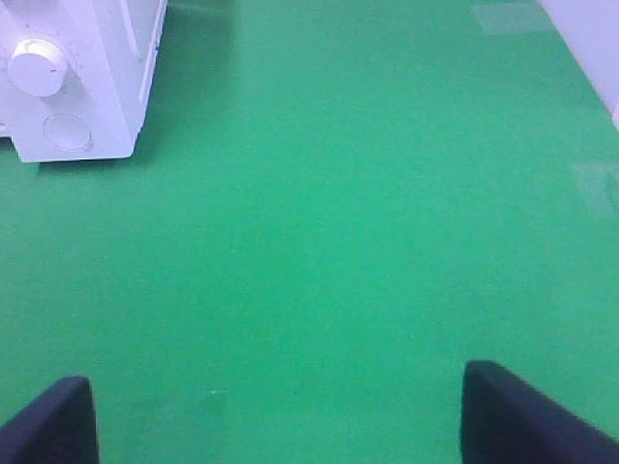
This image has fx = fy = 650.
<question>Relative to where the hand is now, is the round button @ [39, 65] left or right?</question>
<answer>left</answer>
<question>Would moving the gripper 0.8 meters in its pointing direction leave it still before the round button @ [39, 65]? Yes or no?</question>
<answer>no</answer>
